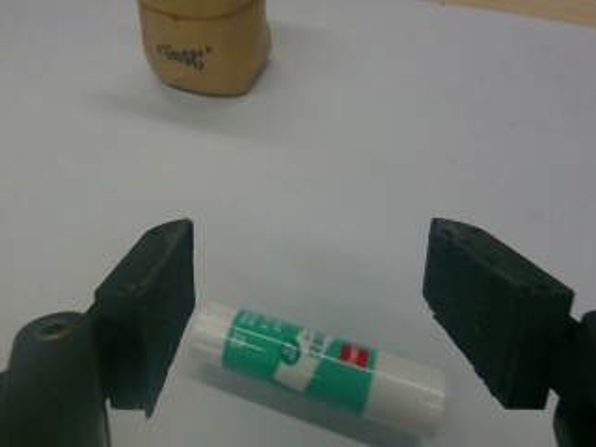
how long the glue stick in real life
Use millimetres. No need to be exact. Return JSON.
Answer: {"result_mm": 94}
Please work out how wide the glue stick is. Use millimetres. No need to be exact. Return JSON.
Answer: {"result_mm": 23}
Quick one: the tan holder or the glue stick, which is farther out from the camera? Return JSON.
Answer: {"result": "tan holder"}
What's the 3D distance the tan holder near <205, 36> to the glue stick near <362, 379> in millimetres? No need to be exact. Return JSON.
Answer: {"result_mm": 199}
